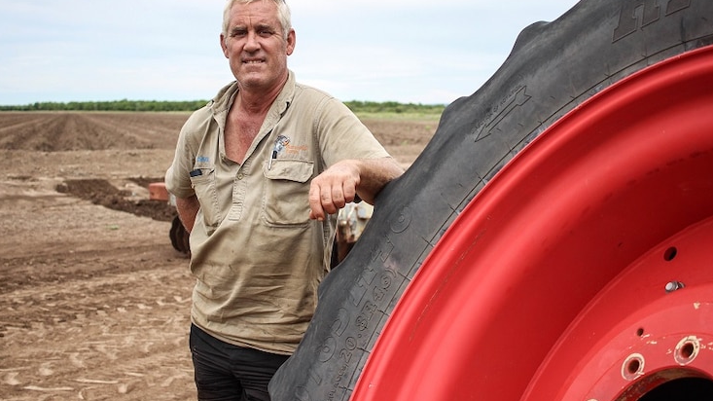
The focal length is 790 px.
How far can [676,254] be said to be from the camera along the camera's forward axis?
4.14ft

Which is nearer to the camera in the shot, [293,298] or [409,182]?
[409,182]

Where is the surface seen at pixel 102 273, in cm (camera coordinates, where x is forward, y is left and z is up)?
(732, 235, -67)

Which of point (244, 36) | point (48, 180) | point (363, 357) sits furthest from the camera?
point (48, 180)

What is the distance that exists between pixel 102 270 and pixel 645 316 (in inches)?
270

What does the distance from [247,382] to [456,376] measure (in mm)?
1522

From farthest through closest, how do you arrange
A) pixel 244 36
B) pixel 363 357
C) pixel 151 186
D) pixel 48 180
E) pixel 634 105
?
pixel 48 180, pixel 151 186, pixel 244 36, pixel 363 357, pixel 634 105

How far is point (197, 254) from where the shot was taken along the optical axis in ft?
8.81

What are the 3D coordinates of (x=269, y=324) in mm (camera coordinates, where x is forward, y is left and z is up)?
(2642, 290, -415)

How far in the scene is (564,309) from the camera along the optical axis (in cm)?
136

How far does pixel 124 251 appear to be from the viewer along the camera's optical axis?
27.5ft

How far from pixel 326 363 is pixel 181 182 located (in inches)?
63.6

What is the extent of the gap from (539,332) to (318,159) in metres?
1.37

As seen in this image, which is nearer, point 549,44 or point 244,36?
point 549,44

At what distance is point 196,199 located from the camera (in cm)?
309

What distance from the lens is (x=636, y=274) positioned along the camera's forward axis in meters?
1.31

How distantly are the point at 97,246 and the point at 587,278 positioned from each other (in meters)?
7.96

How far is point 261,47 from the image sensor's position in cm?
257

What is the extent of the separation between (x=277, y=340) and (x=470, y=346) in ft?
4.57

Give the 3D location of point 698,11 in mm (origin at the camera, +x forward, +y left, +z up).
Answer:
(1163, -501, 277)

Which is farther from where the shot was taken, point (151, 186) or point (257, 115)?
point (151, 186)

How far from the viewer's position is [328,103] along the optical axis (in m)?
2.60

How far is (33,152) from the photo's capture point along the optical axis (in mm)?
17681
